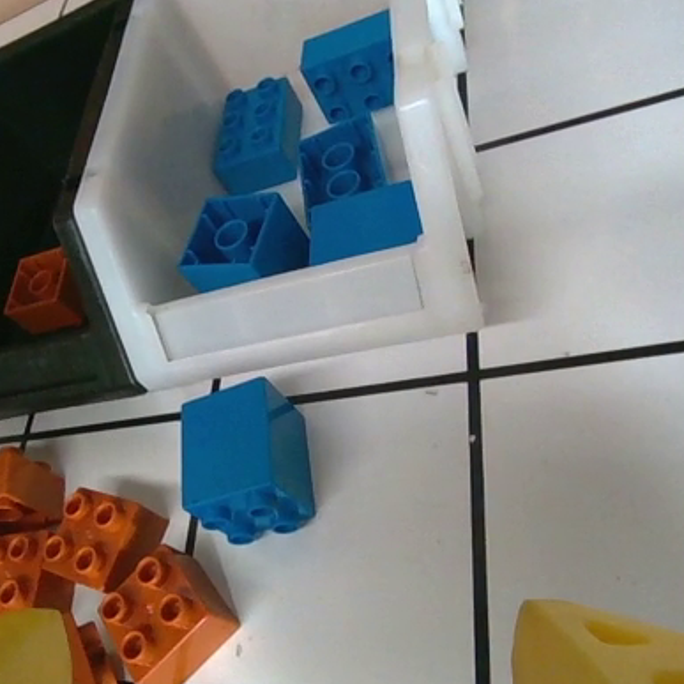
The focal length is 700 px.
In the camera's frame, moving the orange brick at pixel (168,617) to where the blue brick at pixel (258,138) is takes 26 mm right, 176 mm up and 90 mm forward.
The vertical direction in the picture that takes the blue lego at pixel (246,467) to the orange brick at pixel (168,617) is down.
